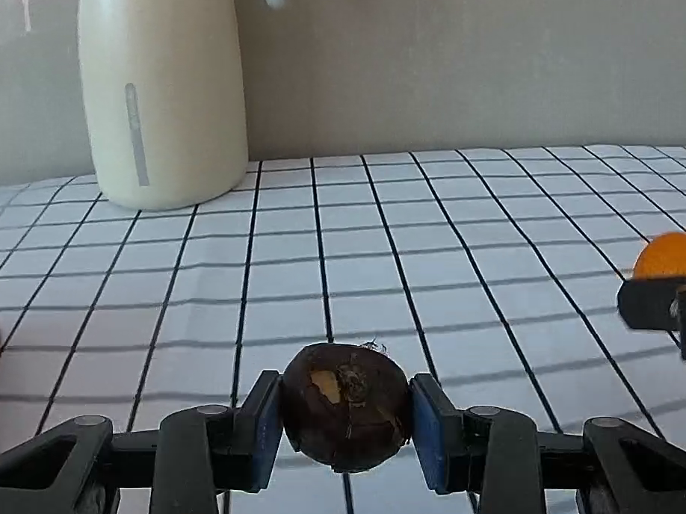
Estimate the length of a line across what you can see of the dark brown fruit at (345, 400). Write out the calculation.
Real size ≈ 3.3 cm
Opposite edges: (343, 472), (347, 345)
Size in the image = √((347 − 343)² + (472 − 345)²) = 127 px
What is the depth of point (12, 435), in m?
0.218
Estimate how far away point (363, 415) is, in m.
0.129
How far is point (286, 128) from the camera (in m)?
0.519
